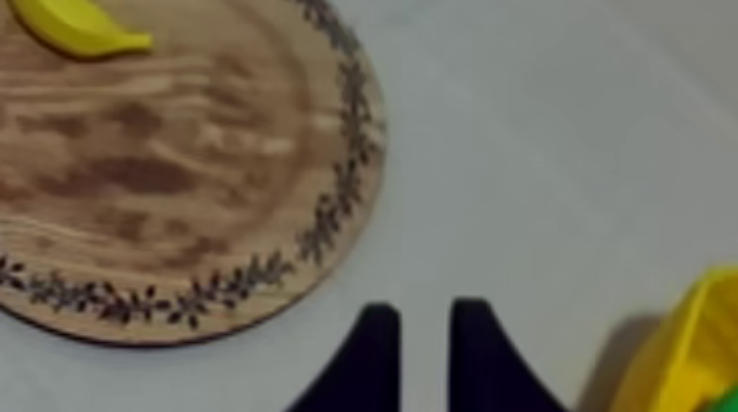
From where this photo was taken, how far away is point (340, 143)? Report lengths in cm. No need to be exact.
Around 48 centimetres.

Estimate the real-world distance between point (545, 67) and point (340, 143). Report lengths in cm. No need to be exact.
Around 19 centimetres.

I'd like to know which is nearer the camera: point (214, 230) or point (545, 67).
Point (214, 230).

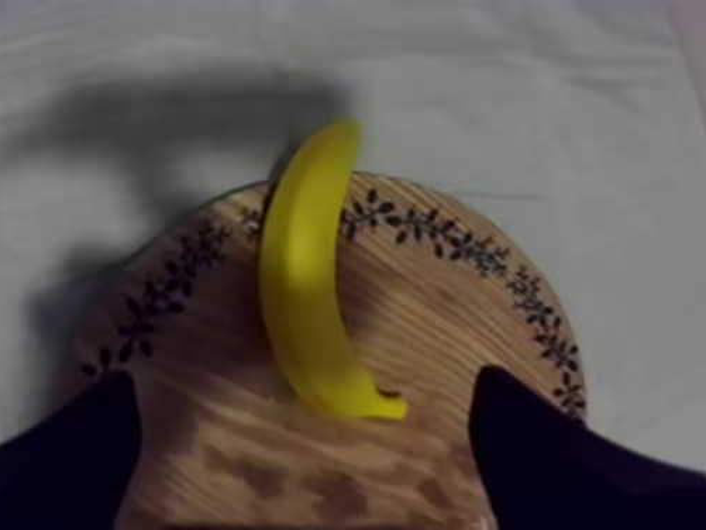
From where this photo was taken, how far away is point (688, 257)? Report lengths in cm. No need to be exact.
Around 37 centimetres.

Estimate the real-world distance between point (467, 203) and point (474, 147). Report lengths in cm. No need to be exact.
Around 3 centimetres.

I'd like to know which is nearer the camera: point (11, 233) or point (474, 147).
Point (11, 233).

